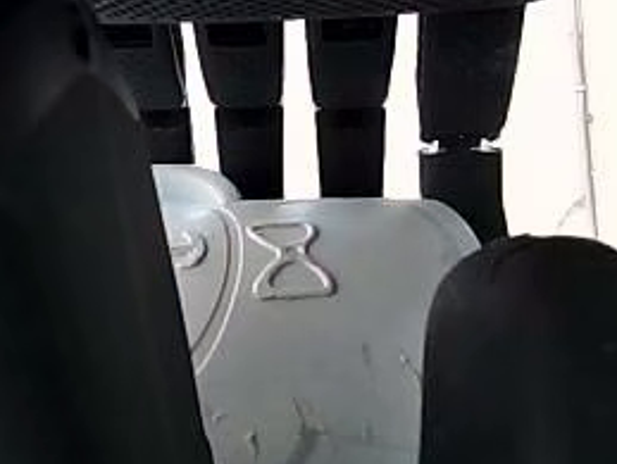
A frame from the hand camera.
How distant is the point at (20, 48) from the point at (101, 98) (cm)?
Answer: about 1.0 cm
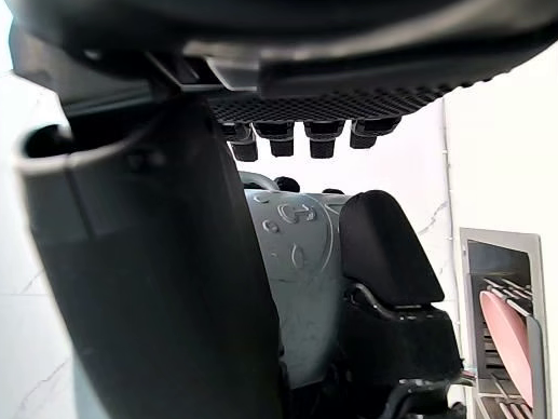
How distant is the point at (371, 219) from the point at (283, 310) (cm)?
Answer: about 3.5 cm
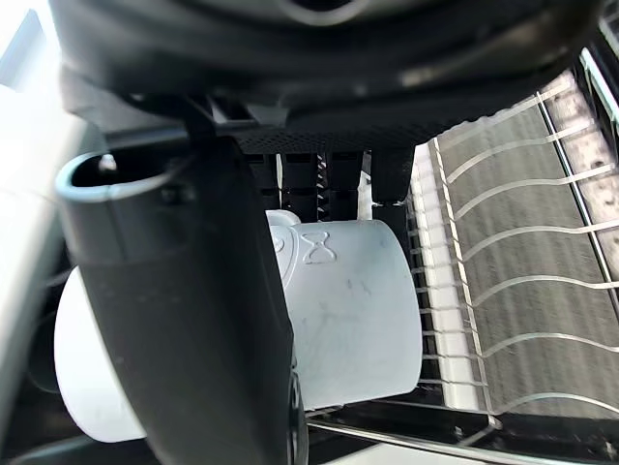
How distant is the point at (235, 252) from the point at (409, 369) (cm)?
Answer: about 8.0 cm
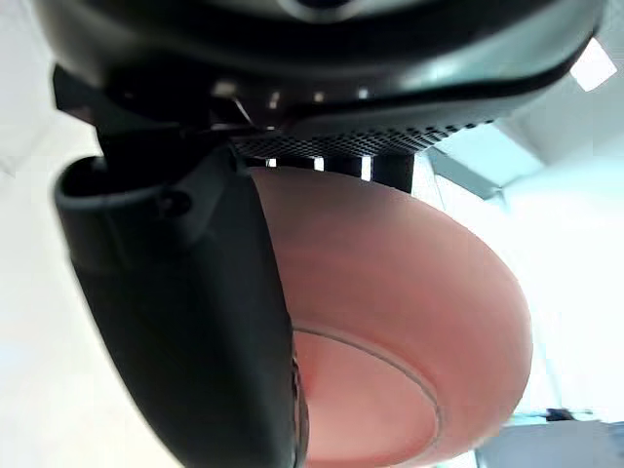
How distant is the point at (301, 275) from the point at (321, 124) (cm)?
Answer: about 3.9 cm
